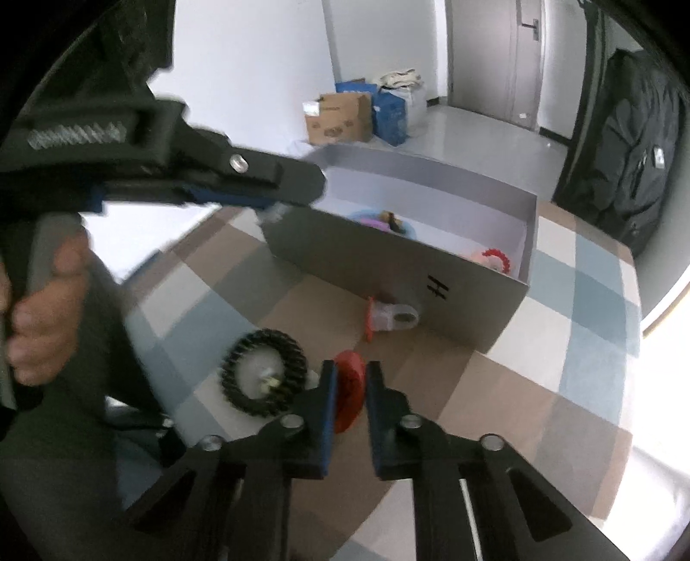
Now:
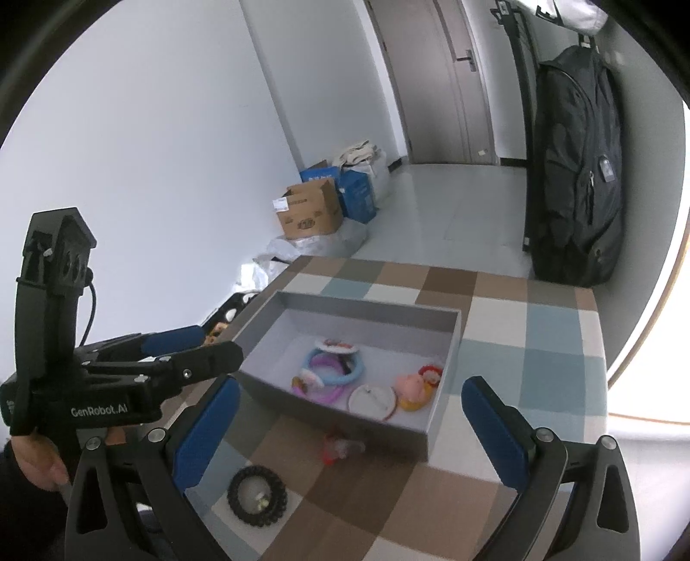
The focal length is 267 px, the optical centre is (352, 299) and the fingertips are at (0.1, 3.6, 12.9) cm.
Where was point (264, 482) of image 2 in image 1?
[276, 354]
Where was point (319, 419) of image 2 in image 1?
[362, 280]
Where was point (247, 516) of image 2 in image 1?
[244, 401]
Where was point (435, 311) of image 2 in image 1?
[516, 189]
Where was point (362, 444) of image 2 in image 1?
[416, 315]
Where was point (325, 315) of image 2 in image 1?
[379, 177]
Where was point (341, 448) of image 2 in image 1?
[390, 315]
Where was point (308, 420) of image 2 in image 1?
[344, 283]
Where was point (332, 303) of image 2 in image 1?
[395, 161]
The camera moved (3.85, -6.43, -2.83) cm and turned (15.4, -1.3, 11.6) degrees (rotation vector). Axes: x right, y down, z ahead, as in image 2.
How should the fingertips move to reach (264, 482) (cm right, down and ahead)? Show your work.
Same point in image 1: (276, 354)
Lens distortion: too large to triangulate
Depth ≈ 16.8 cm
Right of the camera ≈ -7.0 cm
Down from the camera ≈ 14.5 cm
From the fingertips = (right, down, depth) − fingertips = (-7.0, 14.5, 16.8) − (0.1, 3.6, 12.9) = (-7.1, 10.9, 3.9) cm
Between the fingers? no
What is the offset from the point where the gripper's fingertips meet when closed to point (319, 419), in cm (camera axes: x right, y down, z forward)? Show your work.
Same point in image 1: (362, 280)
Lens distortion: too large to triangulate
Depth ≈ 17.8 cm
Right of the camera ≈ -2.4 cm
Down from the camera ≈ 8.6 cm
From the fingertips = (right, down, depth) − fingertips = (-2.4, 8.6, 17.8) − (0.1, 3.6, 12.9) = (-2.5, 5.0, 4.9) cm
Between the fingers? no
